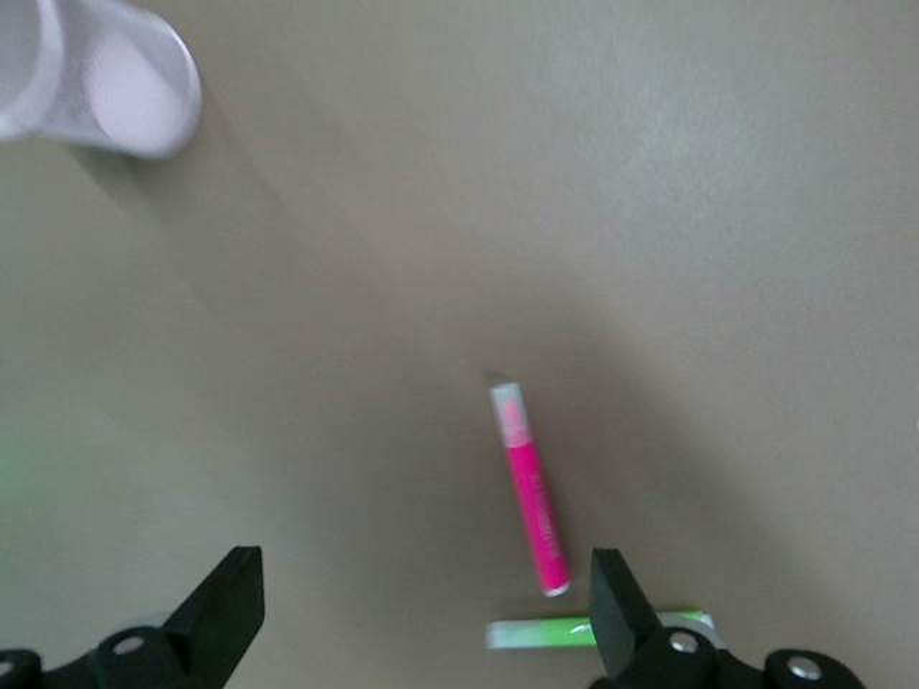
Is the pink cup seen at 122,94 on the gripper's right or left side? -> left
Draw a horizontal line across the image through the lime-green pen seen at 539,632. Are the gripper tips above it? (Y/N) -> Y
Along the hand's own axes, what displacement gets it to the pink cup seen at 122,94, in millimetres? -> 172 mm left, 187 mm up and 147 mm forward
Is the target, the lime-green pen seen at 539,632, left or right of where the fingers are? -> right
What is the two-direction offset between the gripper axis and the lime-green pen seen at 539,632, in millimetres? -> 57 mm right and 128 mm down
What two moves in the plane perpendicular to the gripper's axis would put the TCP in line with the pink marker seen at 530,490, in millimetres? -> 49 mm right and 34 mm down
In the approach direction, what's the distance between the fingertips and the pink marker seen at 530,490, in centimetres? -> 16.0 cm
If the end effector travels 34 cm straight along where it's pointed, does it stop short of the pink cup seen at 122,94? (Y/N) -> N
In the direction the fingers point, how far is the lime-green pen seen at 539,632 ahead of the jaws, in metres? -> 0.168 m
